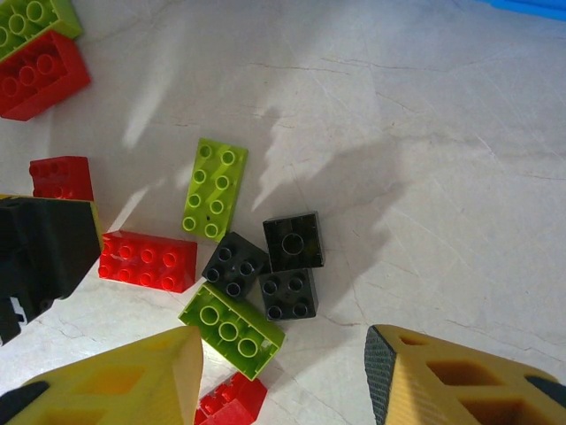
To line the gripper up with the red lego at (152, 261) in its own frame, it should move 8.5 cm to the left and 5.6 cm down.
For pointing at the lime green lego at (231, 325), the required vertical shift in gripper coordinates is down.
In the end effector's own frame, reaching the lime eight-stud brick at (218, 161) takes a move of 4.1 cm to the left, 0.3 cm up and 14.8 cm forward.
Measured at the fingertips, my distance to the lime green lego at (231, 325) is 14.6 cm.
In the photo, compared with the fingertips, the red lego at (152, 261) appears higher.
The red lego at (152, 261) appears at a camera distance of 22.7 cm.
